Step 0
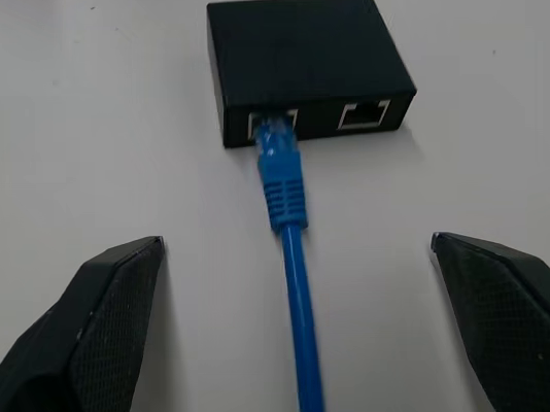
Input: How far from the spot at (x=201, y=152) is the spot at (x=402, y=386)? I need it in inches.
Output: 3.2 inches
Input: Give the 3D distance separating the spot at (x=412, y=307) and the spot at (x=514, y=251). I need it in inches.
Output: 1.2 inches
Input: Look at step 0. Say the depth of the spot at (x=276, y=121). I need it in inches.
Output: 4.5 inches
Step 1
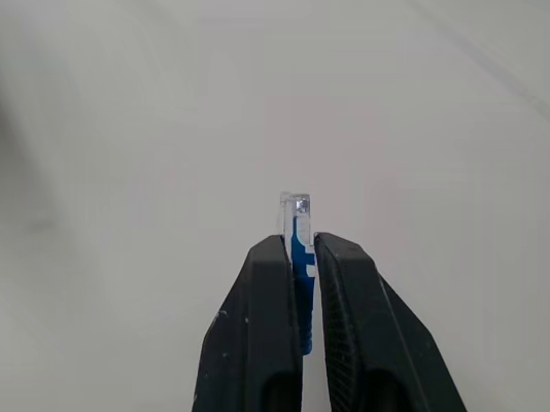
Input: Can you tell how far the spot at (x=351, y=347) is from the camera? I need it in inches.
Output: 2.5 inches
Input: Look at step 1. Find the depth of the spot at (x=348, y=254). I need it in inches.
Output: 3.1 inches
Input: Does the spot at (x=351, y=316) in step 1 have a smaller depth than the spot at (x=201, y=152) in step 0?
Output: Yes
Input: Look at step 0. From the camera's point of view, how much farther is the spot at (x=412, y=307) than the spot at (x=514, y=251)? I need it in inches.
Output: 0.9 inches
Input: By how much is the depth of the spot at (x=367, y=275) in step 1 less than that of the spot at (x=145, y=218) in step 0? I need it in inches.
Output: 1.3 inches
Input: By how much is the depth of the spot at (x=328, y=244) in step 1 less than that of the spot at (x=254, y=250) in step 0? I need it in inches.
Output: 0.9 inches
